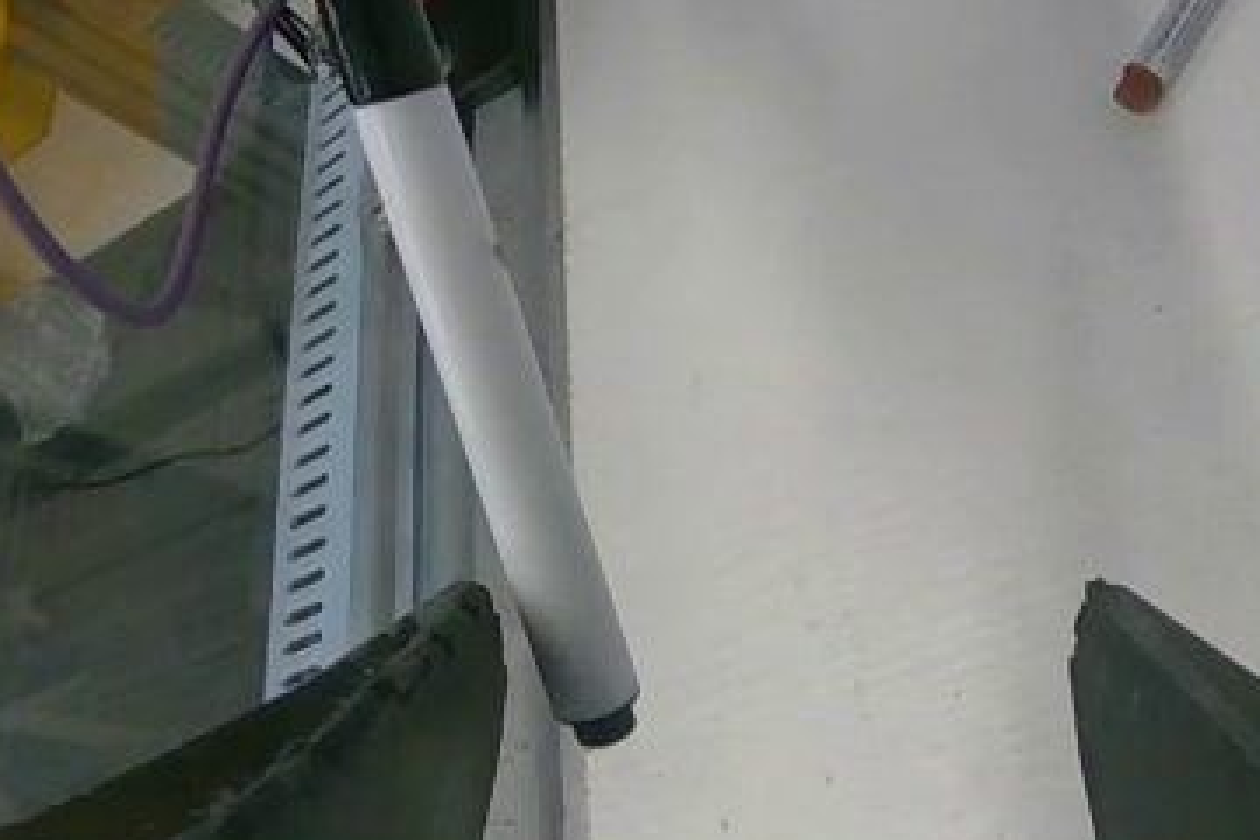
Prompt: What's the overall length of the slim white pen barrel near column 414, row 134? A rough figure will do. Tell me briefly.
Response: Approximately 7 cm.

